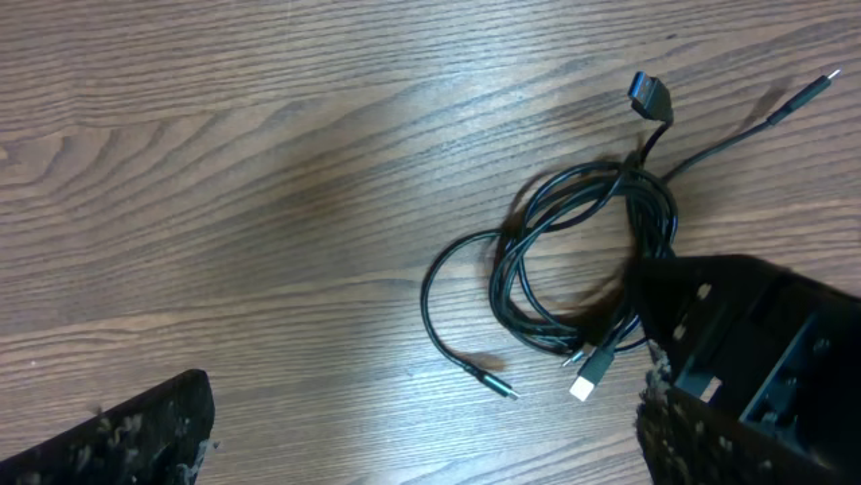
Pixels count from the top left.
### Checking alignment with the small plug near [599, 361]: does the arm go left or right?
Right!

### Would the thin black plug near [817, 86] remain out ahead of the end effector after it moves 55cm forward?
no

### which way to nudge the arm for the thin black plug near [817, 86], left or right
I'm going with right.

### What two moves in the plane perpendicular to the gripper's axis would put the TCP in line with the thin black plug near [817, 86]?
You'd move 0.259m to the right and 0.038m up.

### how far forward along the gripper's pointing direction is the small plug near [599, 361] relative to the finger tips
It's 0.174m.

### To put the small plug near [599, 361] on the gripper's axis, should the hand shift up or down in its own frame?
The gripper should go down.

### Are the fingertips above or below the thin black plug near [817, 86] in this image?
In the image, the fingertips are below the thin black plug near [817, 86].

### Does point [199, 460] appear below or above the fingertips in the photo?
Point [199, 460] appears below the fingertips in the photo.

